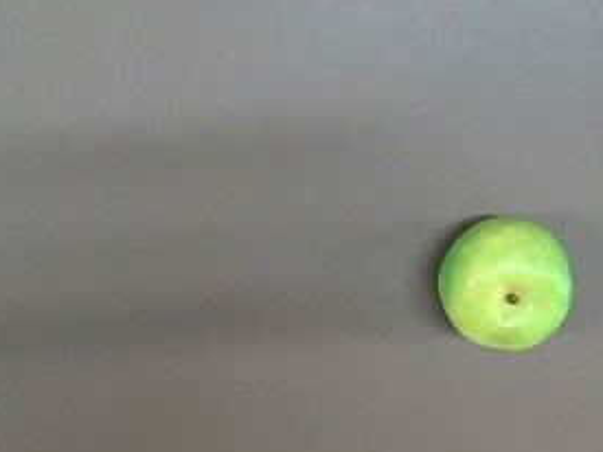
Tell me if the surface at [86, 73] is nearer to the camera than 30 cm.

no

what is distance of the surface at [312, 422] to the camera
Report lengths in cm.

59.2 cm

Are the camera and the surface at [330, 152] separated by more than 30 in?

no

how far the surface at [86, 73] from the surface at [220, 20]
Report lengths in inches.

3.6 in

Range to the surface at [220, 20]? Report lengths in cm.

53.7 cm

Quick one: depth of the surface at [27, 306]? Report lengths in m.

0.584 m

